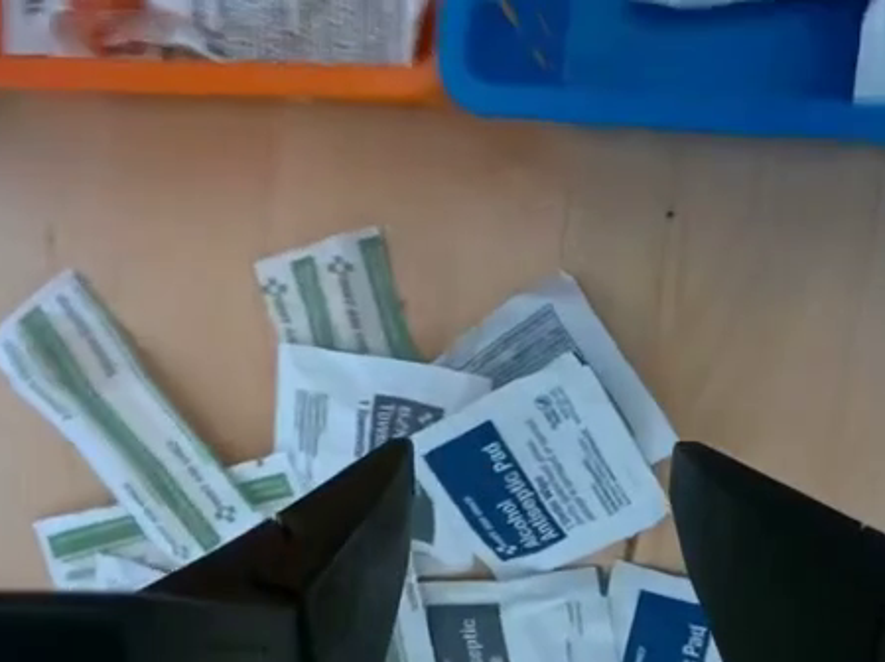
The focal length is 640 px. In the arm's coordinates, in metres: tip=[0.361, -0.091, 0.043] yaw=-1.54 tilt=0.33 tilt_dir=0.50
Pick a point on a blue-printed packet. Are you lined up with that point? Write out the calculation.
Blue-printed packet: pixel (535, 473)
Going straight down, the gripper lands at: (534, 435)
Offset right in the picture ≈ 0.001 m
Offset up in the picture ≈ -0.009 m
Picture right, in the arm's axes = (cos(yaw), sin(yaw)) = (cos(-1.54), sin(-1.54)) = (0.031, -1.000)
Picture up, in the arm's axes = (-sin(yaw), cos(yaw)) = (1.000, 0.031)
Move = offset right × picture right + offset up × picture up = 0.001 × (0.031, -1.000) + (-0.009) × (1.000, 0.031) = (-0.009, -0.001) m
Target = tip + move = (0.361, -0.091) + (-0.009, -0.001) = (0.352, -0.092) m
Length of the move = √((-0.009)² + (-0.001)²) = 0.009 m
Lined up (within 0.02 m)? 0.009 < 0.02, so yes
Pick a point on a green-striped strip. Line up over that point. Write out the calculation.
Green-striped strip: pixel (95, 395)
Going straight down, the gripper lands at: (534, 435)
Offset right in the picture ≈ -0.119 m
Offset up in the picture ≈ 0.008 m
Picture right, in the arm's axes = (cos(yaw), sin(yaw)) = (cos(-1.54), sin(-1.54)) = (0.031, -1.000)
Picture up, in the arm's axes = (-sin(yaw), cos(yaw)) = (1.000, 0.031)
Move = offset right × picture right + offset up × picture up = -0.119 × (0.031, -1.000) + 0.008 × (1.000, 0.031) = (0.004, 0.119) m
Target = tip + move = (0.361, -0.091) + (0.004, 0.119) = (0.365, 0.028) m
Length of the move = √(0.004² + 0.119²) = 0.119 m
Lined up already (within 0.02 m)? 0.119 ≥ 0.02, so no
